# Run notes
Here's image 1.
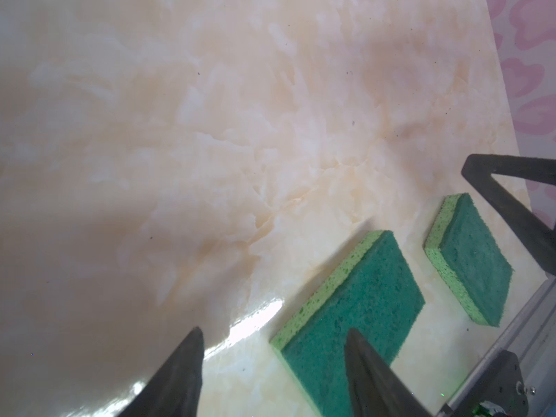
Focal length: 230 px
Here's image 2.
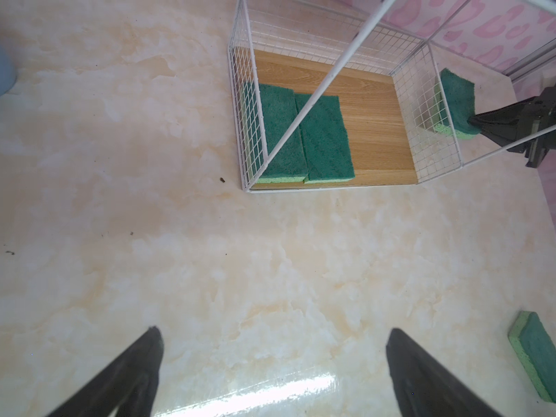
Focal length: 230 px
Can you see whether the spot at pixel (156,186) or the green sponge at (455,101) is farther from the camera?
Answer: green sponge at (455,101)
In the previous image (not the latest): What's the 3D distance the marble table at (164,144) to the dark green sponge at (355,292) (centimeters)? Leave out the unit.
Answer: 14.5
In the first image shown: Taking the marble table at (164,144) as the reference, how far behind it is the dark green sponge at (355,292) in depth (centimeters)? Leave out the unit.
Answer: 2.8
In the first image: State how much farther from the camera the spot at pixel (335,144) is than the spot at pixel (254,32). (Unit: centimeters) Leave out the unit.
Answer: 2.6
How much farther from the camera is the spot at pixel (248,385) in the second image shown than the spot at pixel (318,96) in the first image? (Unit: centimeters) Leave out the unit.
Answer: 6.4
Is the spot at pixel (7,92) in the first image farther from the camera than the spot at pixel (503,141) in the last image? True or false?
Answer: false
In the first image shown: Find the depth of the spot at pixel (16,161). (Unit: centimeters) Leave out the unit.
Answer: 9.9
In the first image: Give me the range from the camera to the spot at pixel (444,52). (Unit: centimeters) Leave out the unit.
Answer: 27.3
